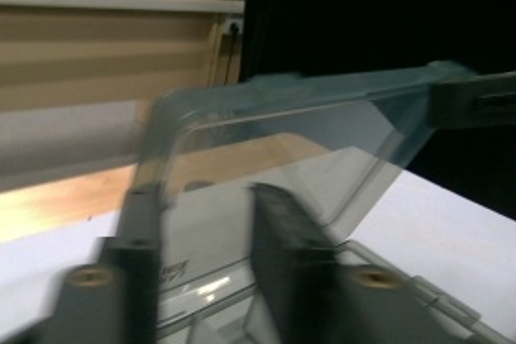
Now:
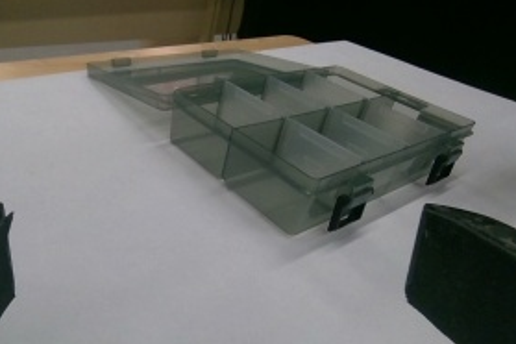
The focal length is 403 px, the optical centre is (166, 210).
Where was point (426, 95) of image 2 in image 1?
[460, 241]
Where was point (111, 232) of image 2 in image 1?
out of view
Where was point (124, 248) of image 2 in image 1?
out of view
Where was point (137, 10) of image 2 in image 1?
[130, 71]
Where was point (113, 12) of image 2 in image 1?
[105, 74]
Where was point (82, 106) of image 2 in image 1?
[3, 319]
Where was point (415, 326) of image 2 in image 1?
out of view
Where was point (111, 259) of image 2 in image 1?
out of view
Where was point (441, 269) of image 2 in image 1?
on the gripper
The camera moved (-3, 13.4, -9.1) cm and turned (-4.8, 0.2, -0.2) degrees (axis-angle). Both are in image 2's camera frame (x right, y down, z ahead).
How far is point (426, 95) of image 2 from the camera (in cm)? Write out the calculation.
Match in image 1: (460, 241)
Lens distortion: small
Without the rotation = (460, 241) rotated by (4.8, -0.2, 0.2) degrees = (457, 208)
Parallax in y = 208 - 95 = 113 px
Pixels from centre = 208 - 210 = -2 px
Depth = (focal length × move down - pixels from centre × move ahead) / parallax = (403 × 13.4 - (-2) × (-9.1)) / 113 = (5400.2 - 18.2) / 113 = 5382 / 113 = 47.6 cm
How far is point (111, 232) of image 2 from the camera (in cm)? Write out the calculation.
Match in image 1: out of view, so can't triangulate
Estimated depth ≈ 22.2 cm
